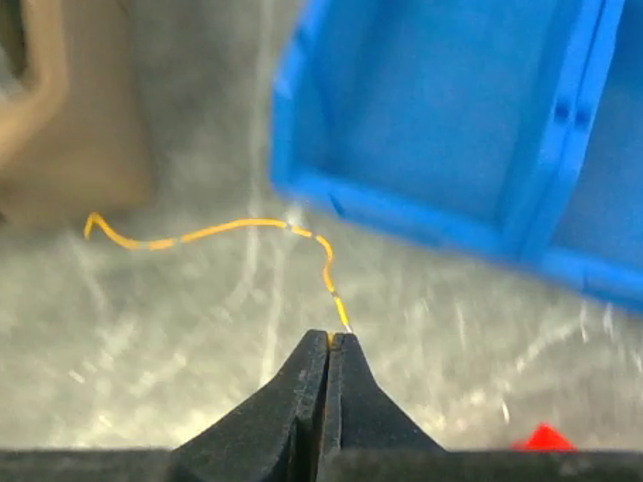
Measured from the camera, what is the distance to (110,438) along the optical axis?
0.398 metres

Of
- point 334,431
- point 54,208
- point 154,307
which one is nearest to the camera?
point 334,431

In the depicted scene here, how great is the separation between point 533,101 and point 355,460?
0.406 meters

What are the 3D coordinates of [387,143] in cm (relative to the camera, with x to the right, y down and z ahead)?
(4.7, -6.7, 42.8)

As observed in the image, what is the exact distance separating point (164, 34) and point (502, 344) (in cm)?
33.0

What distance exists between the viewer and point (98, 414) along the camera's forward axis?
15.86 inches

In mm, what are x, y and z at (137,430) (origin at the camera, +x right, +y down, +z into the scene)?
(-119, 123, 398)

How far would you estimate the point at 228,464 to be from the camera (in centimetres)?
7.1

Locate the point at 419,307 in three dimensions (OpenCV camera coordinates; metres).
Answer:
(0.064, 0.044, 0.399)

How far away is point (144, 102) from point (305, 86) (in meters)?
0.166

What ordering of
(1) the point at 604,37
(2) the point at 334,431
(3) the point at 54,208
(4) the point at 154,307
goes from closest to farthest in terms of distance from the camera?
(2) the point at 334,431, (1) the point at 604,37, (3) the point at 54,208, (4) the point at 154,307

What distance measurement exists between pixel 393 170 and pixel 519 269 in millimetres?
108

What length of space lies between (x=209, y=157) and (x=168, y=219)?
0.172ft

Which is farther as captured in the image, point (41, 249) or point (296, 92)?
point (41, 249)

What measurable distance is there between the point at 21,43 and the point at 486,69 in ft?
0.972

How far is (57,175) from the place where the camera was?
0.338m

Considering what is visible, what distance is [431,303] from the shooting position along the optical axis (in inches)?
15.71

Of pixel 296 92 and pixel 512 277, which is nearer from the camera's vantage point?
pixel 296 92

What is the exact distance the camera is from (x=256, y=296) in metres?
0.412

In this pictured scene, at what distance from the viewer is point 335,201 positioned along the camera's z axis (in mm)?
368

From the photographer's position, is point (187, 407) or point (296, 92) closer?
point (296, 92)

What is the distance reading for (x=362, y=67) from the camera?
0.442 metres

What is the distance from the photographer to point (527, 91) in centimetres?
42.7
